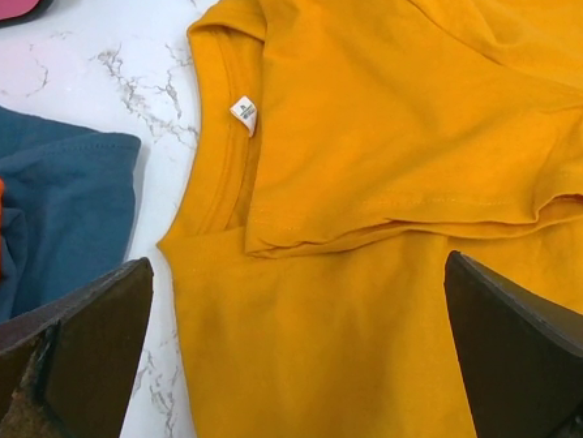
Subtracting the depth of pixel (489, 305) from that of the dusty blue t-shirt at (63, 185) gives 11.8 cm.
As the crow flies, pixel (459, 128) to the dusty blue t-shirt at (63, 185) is 19.1 cm.
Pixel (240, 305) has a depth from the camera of 22.1 cm.
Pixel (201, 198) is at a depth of 25.1 cm.
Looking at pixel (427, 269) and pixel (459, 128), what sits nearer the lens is pixel (427, 269).
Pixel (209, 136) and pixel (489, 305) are 18.8 cm apart.
